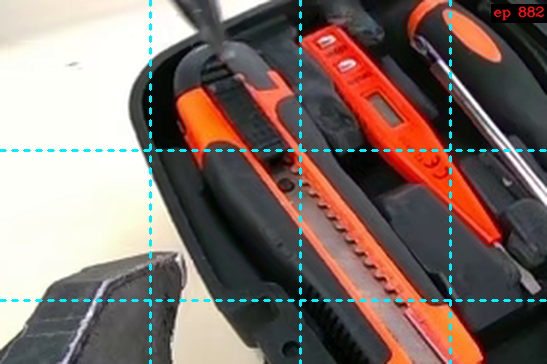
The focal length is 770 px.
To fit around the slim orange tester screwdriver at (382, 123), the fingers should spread 1.8 cm.
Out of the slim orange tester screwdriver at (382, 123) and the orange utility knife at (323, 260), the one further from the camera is the slim orange tester screwdriver.
